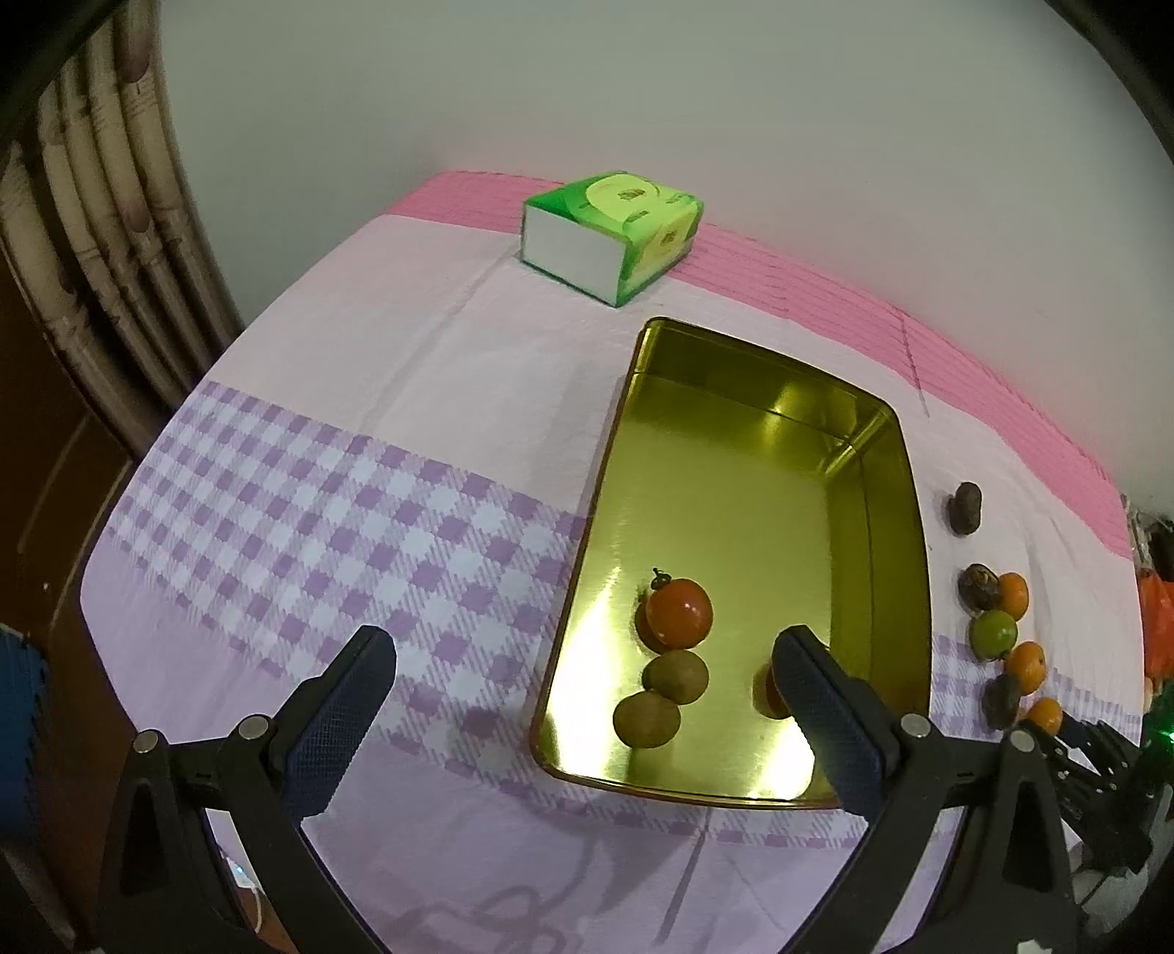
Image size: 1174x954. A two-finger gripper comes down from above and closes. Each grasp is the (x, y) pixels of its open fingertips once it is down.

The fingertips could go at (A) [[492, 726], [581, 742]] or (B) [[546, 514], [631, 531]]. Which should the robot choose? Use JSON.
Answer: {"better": "B", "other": "slips"}

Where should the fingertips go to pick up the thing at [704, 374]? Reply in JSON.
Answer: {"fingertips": [[575, 440], [642, 458]]}

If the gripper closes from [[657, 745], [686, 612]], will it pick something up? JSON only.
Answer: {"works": false, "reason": "too_narrow"}

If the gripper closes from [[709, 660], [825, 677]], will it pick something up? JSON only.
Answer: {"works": false, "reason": "finger_hits_object"}

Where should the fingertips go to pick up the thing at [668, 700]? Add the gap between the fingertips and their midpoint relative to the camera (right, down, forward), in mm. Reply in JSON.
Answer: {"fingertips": [[603, 656], [739, 683]], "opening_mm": 65, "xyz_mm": [39, 76, 187]}

